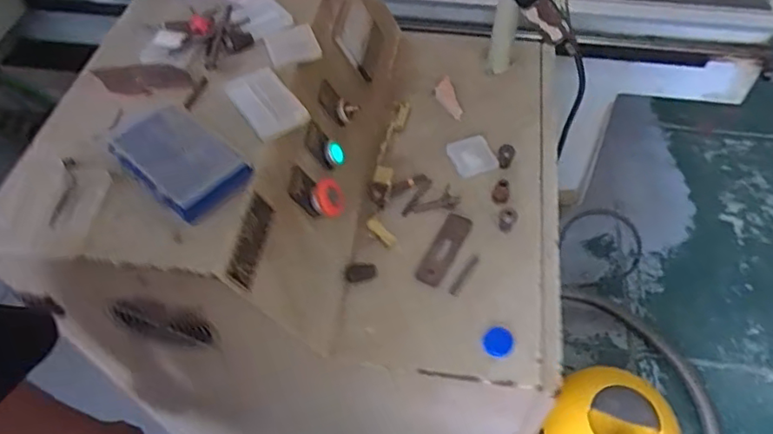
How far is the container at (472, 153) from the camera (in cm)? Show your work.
Endpoints: (452, 162), (491, 150)
Real span ~ 5.3 cm
Span in the image = sqrt((491 - 452)**2 + (162 - 150)**2) = 41 px
Focal length ~ 580 px
Distance = focal length * real span / span in the image = 580 * 5.3 / 41 = 75.0 cm
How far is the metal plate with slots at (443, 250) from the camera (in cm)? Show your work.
Endpoints: (463, 216), (424, 283)
Real span ~ 8.9 cm
Span in the image = sqrt((463 - 424)**2 + (283 - 216)**2) = 78 px
Distance = focal length * real span / span in the image = 580 * 8.9 / 78 = 66.2 cm
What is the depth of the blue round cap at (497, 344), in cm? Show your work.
Endpoints: (481, 342), (514, 342)
Real span ~ 3.4 cm
Span in the image = 514 - 481 = 33 px
Distance = focal length * real span / span in the image = 580 * 3.4 / 33 = 59.8 cm
